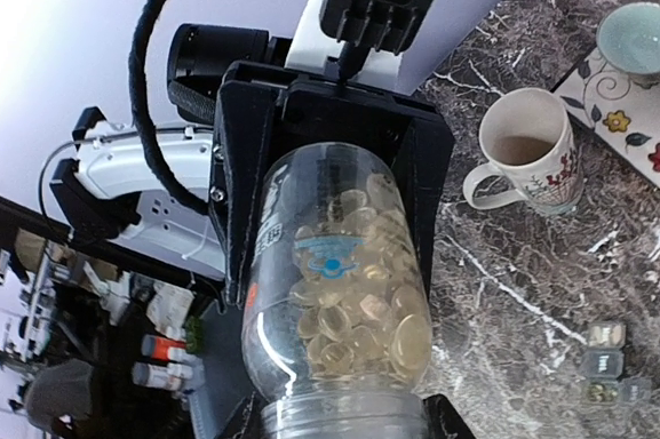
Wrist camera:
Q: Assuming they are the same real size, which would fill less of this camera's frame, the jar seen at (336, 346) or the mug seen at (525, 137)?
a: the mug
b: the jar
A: a
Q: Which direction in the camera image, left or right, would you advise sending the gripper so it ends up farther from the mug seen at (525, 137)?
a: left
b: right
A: a
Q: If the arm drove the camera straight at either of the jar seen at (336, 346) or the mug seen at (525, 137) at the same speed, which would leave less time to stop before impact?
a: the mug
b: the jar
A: b
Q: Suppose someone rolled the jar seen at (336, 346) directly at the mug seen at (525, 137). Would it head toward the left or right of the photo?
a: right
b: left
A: a
